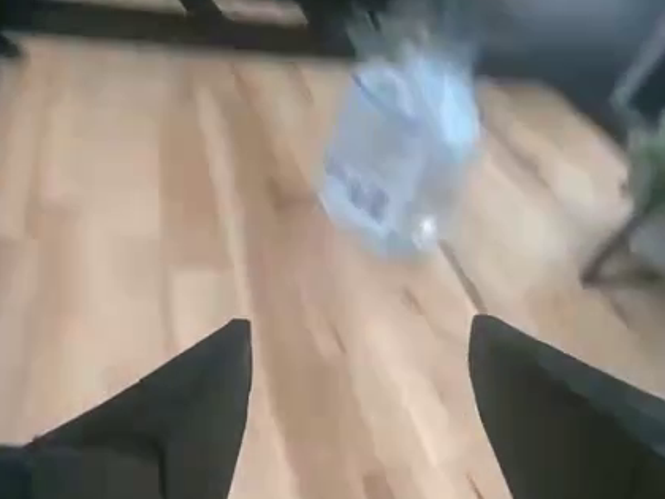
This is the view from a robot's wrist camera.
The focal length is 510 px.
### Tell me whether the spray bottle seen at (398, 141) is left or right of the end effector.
Right

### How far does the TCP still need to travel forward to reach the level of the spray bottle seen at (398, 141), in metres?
Around 0.272 meters

